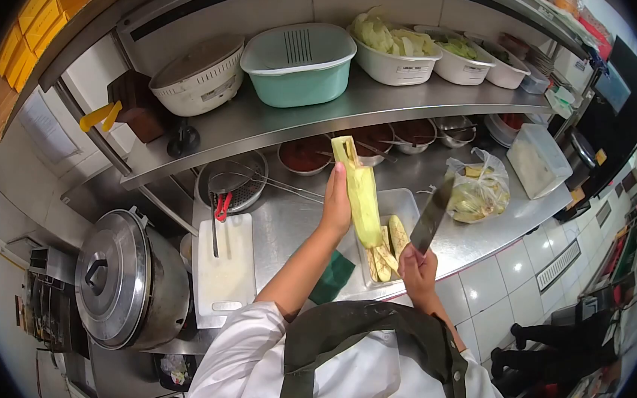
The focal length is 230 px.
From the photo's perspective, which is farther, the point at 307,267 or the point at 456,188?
the point at 456,188

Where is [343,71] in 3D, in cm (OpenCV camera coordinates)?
(4.7, -24.7, 39.9)

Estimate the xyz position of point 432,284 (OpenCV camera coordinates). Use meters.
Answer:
(0.180, 0.136, 0.318)

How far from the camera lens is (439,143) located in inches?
33.38

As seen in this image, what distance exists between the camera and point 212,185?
709 millimetres

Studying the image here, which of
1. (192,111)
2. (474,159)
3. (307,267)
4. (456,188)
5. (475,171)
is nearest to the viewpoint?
(307,267)

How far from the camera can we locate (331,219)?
34.1cm

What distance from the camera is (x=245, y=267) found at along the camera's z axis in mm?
656

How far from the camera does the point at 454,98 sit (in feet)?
1.55

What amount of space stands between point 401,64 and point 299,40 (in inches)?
10.95

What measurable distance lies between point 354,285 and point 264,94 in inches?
20.97

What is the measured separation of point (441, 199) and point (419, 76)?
13.20 inches

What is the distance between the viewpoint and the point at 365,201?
1.103ft

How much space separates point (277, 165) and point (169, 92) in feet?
1.62

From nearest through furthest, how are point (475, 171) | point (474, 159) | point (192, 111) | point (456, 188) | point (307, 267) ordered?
1. point (307, 267)
2. point (192, 111)
3. point (456, 188)
4. point (475, 171)
5. point (474, 159)

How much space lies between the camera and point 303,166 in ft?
2.50

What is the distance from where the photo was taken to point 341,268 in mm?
622

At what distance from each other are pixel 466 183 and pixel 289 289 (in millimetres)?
606

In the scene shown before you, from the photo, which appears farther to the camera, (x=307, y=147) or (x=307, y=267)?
(x=307, y=147)

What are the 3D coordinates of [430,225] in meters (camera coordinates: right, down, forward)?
(0.142, 0.033, 0.269)

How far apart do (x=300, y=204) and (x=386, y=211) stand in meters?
0.28

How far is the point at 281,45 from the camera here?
1.613 ft

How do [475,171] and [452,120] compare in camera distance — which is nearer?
[475,171]
